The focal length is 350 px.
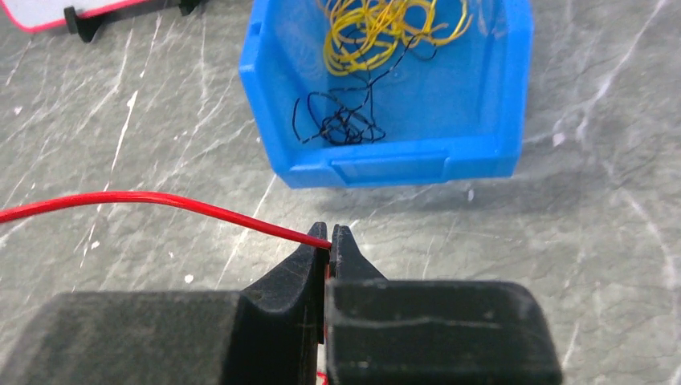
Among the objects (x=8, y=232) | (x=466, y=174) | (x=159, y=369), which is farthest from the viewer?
(x=8, y=232)

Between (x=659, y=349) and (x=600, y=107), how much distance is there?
0.528 feet

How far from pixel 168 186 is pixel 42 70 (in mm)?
310

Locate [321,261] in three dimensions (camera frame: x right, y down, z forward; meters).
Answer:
(-0.008, 0.021, 0.105)

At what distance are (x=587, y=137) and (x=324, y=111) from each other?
7.62 inches

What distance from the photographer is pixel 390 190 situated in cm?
26.6

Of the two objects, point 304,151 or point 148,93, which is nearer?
point 304,151

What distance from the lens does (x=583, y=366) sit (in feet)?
0.640

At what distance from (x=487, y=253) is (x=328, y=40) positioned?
0.221 metres

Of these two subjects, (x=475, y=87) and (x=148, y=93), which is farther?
(x=148, y=93)

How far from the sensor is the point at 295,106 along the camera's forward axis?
9.38 inches

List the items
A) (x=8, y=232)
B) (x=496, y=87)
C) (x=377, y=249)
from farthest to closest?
(x=8, y=232) → (x=377, y=249) → (x=496, y=87)

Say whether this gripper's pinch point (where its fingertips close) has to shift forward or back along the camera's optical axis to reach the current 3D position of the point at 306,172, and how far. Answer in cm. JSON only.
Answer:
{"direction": "forward", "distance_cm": 8.2}

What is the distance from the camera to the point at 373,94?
0.979ft

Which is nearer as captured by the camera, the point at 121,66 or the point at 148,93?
the point at 148,93

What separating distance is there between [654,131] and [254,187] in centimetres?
29.8

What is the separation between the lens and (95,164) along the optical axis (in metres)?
0.358

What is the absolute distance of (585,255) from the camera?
0.217 m

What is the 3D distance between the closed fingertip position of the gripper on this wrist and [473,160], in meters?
0.103

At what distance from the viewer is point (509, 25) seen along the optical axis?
0.161 metres

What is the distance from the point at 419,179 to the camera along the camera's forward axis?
0.759 feet

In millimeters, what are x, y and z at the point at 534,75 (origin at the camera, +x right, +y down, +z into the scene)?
(149, -91, 274)

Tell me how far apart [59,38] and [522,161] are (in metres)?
0.597

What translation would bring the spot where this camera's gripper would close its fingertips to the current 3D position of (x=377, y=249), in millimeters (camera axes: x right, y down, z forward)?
(27, 23, 102)

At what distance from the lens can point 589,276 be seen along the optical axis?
21.1 centimetres

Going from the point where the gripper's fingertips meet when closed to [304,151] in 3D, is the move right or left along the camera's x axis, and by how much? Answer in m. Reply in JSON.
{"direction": "left", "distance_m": 0.022}

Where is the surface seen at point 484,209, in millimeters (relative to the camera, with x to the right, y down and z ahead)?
(96, 13, 243)
